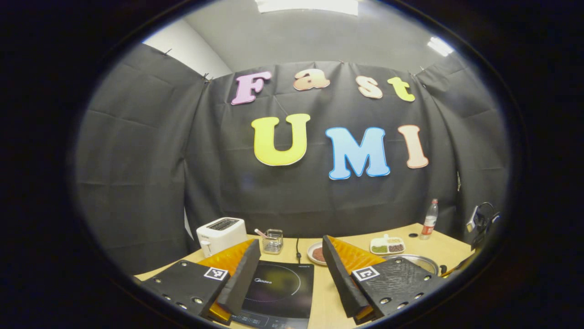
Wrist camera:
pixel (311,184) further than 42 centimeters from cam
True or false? true
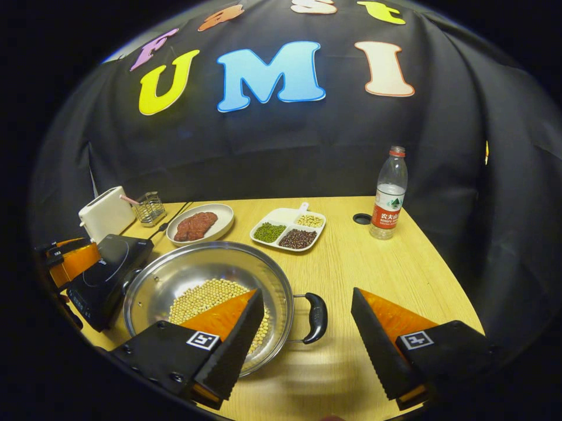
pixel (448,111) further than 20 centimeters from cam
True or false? true
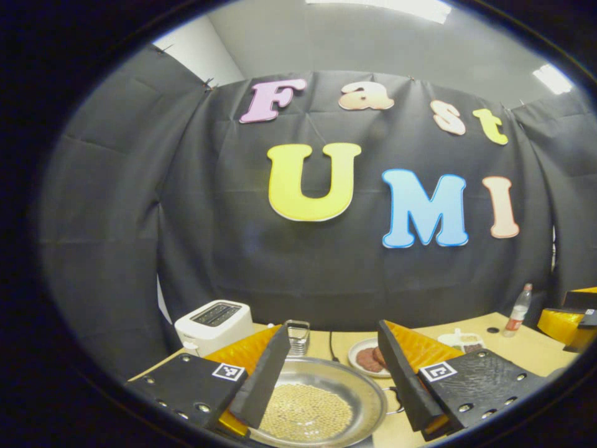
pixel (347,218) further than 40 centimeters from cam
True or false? true
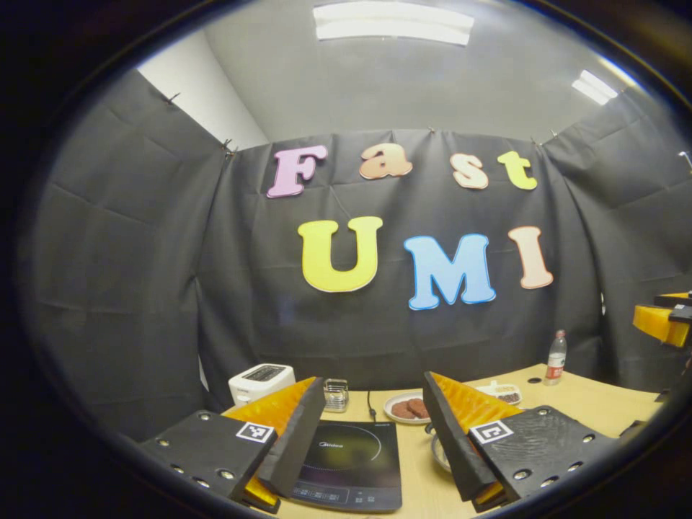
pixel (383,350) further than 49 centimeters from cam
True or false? true
